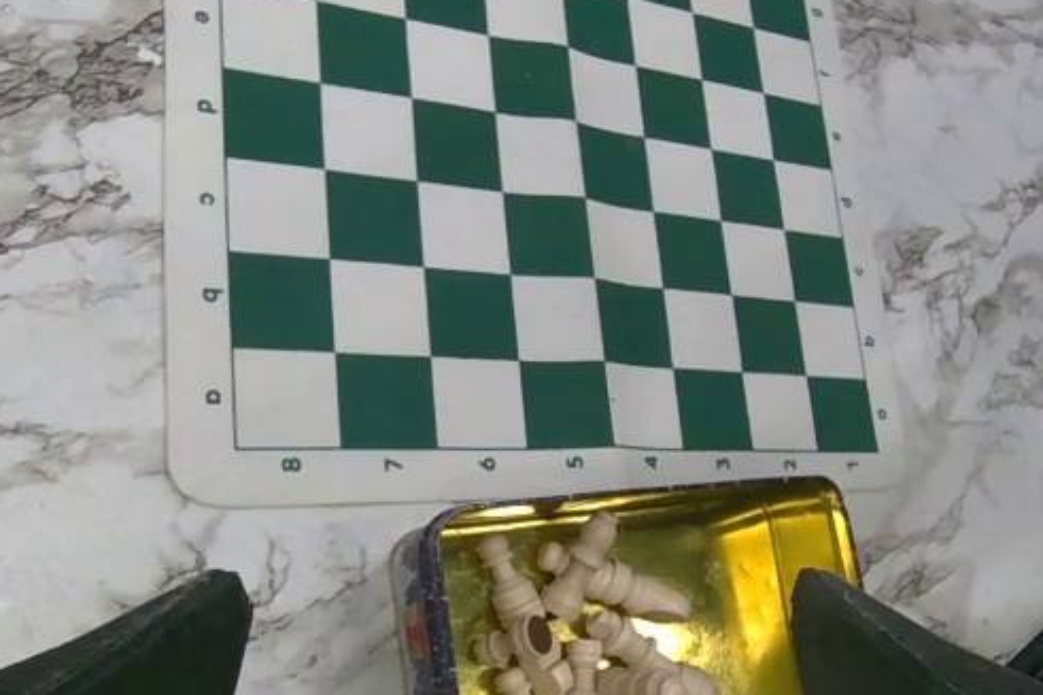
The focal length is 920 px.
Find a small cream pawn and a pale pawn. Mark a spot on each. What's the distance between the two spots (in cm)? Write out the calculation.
Small cream pawn: at (561, 596), depth ~ 34.0 cm
Pale pawn: at (623, 589), depth ~ 35.2 cm
Offset across the image ~ 2.4 cm
Depth offset = 35.2 - 34.0 = 1.2 cm
Total distance = sqrt(offset across the image**2 + depth offset**2) = sqrt(2.4**2 + 1.2**2) = 2.7 cm
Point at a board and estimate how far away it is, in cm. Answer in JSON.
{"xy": [523, 270], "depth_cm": 38.2}
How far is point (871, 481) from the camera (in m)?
0.441
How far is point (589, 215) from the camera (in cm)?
40.1
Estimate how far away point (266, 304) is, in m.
0.335
